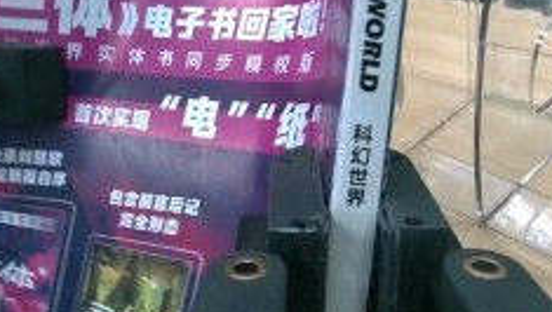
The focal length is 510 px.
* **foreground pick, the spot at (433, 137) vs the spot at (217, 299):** The spot at (217, 299)
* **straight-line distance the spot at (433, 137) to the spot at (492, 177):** 0.057 meters
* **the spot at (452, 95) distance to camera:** 0.394 meters
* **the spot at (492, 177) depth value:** 0.315 meters
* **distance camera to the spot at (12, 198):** 0.169 meters
